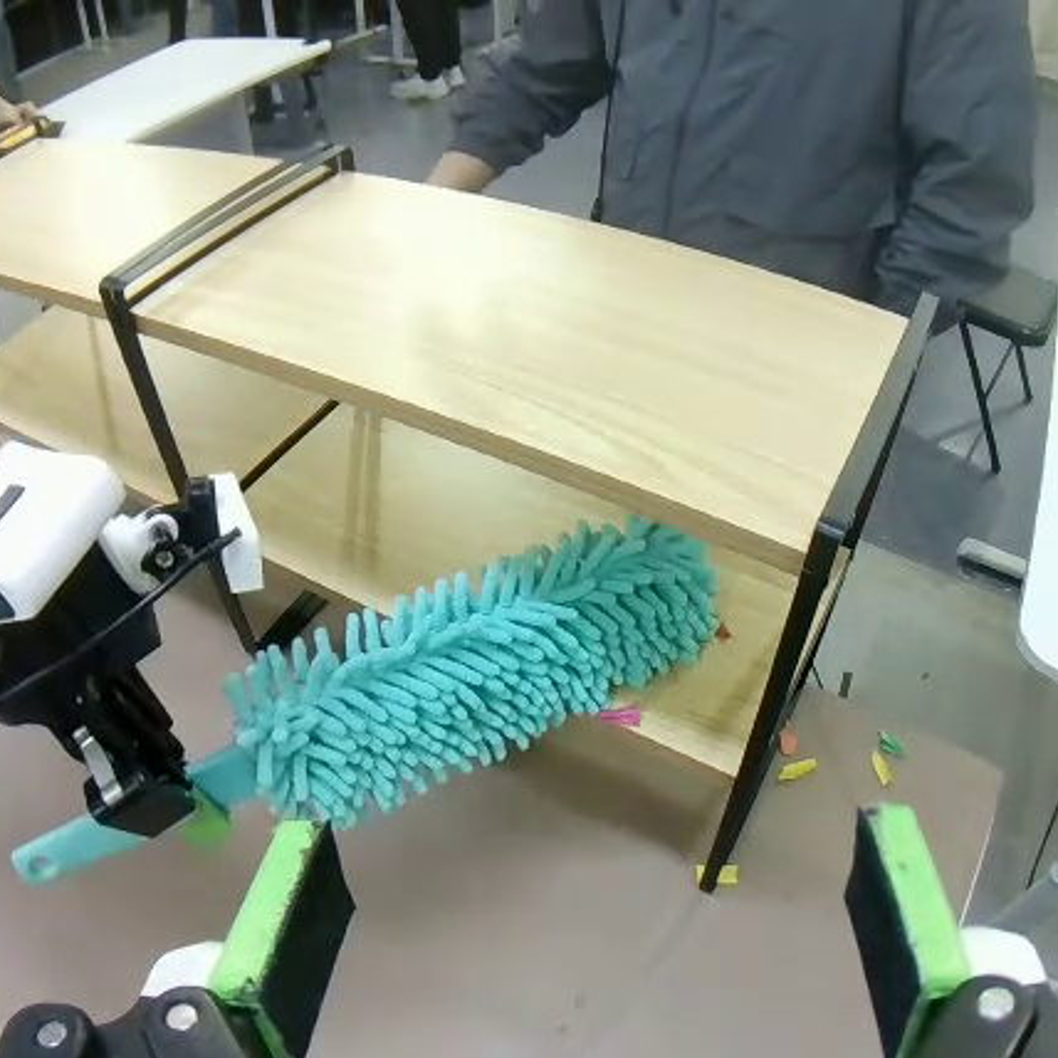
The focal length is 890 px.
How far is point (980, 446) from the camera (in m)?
2.14
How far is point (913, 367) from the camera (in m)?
0.41
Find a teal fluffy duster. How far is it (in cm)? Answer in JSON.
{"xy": [448, 681], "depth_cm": 45.1}
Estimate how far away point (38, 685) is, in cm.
31.0
